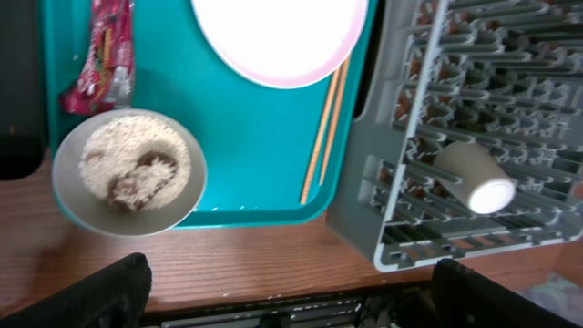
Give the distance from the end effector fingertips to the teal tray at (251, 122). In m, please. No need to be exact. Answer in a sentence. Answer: The gap between the jaw tips and the teal tray at (251, 122) is about 0.26 meters.
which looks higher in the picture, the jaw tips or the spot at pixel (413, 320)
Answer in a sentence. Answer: In the picture, the jaw tips appear higher than the spot at pixel (413, 320).
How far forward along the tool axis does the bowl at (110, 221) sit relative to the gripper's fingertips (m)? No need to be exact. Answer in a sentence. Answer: The axial distance from the jaws to the bowl at (110, 221) is 0.15 meters.
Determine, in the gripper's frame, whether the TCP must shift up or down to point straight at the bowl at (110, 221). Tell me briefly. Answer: It's down.
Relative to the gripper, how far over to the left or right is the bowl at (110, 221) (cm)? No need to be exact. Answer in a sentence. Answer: Taken left-right from the claw, the bowl at (110, 221) is located 17 centimeters left.
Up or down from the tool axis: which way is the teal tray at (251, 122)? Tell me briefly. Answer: Go down.
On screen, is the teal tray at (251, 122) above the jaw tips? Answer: Yes.
